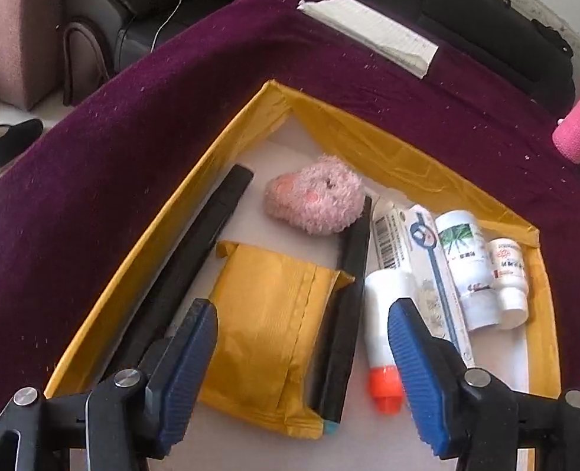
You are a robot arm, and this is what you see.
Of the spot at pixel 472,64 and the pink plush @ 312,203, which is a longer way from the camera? spot at pixel 472,64
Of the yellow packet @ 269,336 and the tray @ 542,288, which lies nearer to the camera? yellow packet
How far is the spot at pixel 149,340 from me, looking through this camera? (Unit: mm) 129
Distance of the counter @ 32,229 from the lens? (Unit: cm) 13.9
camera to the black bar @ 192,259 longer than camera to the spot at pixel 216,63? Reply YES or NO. NO
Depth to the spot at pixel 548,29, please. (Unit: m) 1.135
